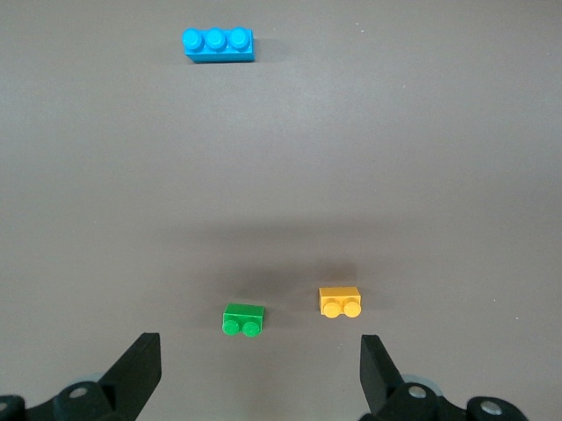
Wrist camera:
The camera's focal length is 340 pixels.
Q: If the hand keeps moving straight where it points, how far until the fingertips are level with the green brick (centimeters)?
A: 36 cm.
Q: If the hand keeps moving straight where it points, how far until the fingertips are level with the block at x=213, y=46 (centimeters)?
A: 32 cm.
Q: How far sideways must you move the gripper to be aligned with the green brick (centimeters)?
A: 6 cm left.
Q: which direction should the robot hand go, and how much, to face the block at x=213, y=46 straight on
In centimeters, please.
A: 8 cm left, 26 cm up.
